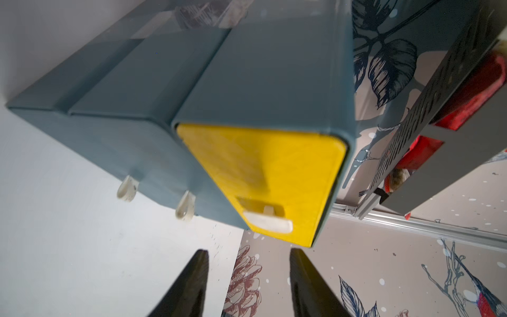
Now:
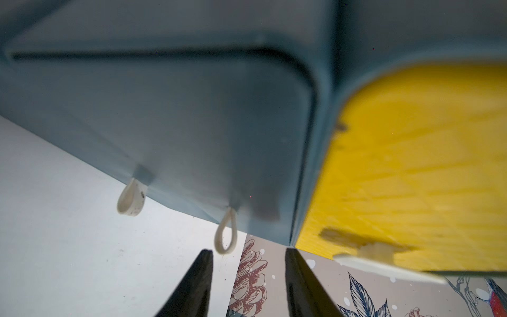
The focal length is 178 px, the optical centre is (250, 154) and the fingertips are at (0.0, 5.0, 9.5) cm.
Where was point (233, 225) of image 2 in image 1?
[189, 201]
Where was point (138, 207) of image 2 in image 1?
[131, 196]
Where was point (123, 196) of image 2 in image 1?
[121, 188]
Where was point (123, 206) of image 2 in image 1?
[121, 194]
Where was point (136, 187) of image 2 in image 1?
[130, 181]
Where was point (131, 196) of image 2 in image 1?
[126, 188]
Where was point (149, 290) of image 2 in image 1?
[143, 271]
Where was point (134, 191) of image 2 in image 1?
[129, 184]
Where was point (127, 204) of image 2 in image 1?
[123, 192]
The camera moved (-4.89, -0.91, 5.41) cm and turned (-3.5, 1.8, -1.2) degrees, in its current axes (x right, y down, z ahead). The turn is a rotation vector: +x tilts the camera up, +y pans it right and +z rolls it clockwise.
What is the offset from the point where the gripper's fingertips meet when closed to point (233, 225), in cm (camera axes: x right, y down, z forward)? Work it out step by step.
Match in image 1: (189, 201)
Lens distortion: small
Corrected for the turn = (189, 201) rotated by (3.5, -1.8, 1.2) degrees = (183, 189)
Shift in x = 183 − 233 = -50 px
Pixels from centre = 183 − 250 = -67 px
Depth = (focal length × move right − pixels from centre × move ahead) / shift = (178 × (-4.89) − (-67) × 5.41) / (-50) = (-870.42 − (-362.47)) / (-50) = -507.95 / (-50) = 10.2 cm
Right of the camera ≈ -1.0 cm
Down from the camera ≈ 3.8 cm
From the fingertips = (right, down, depth) − fingertips = (-1.0, 3.8, 10.2) − (0.0, 5.0, 9.5) = (-1.0, -1.2, 0.7) cm
Between the fingers? maybe
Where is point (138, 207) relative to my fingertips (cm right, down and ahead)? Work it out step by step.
Match in image 1: (131, 196)
Lens distortion: small
Corrected for the turn = (131, 196) rotated by (3.5, -1.8, 1.2) degrees = (123, 183)
Shift in y = 183 − 207 = -24 px
Pixels from centre = 183 − 154 = 29 px
Depth = (focal length × move down − pixels from centre × move ahead) / shift = (178 × (-0.91) − 29 × 5.41) / (-24) = (-161.98 − 156.89) / (-24) = -318.87 / (-24) = 13.3 cm
Right of the camera ≈ -8.3 cm
Down from the camera ≈ 3.7 cm
From the fingertips = (right, down, depth) − fingertips = (-8.3, 3.7, 13.3) − (0.0, 5.0, 9.5) = (-8.3, -1.3, 3.8) cm
Between the fingers? no
